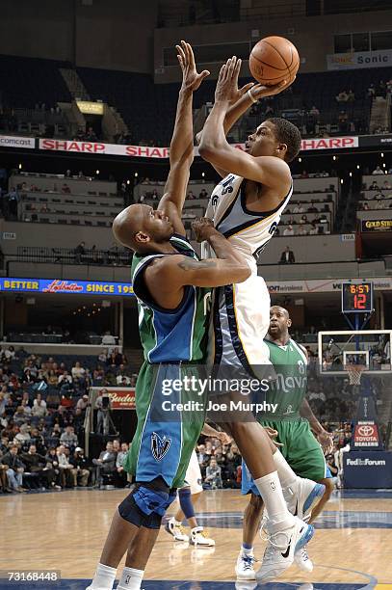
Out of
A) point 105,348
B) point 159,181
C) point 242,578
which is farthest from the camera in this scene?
point 159,181

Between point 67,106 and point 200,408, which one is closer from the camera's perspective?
point 200,408

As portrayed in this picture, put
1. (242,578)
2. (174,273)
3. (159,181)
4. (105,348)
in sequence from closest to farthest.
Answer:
(174,273) < (242,578) < (105,348) < (159,181)

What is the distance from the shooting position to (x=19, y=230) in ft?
113

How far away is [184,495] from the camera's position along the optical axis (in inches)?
372

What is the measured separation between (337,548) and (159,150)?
29.9 m

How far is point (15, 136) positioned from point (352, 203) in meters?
14.8

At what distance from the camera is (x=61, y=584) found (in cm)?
615

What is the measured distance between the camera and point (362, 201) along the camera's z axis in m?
35.0

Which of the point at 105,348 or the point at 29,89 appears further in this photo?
the point at 29,89

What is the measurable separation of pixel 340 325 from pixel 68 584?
31.2 metres

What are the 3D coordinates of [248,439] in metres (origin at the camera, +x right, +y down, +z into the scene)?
(0.32, 0.87, 5.07)

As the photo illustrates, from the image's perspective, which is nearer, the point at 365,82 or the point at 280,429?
the point at 280,429

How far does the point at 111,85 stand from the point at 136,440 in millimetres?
38713

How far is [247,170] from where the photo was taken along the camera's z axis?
16.4 ft

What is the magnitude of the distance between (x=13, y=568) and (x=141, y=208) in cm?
384

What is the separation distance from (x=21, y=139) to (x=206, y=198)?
27.3ft

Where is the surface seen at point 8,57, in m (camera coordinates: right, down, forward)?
(-9.06, -11.45, 40.31)

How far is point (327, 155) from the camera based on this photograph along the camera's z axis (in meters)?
36.7

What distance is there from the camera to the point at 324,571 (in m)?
6.96

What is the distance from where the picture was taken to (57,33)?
4141cm

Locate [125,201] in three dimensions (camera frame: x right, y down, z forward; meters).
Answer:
(-3.18, -4.25, 37.84)

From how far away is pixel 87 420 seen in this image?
23.7 m
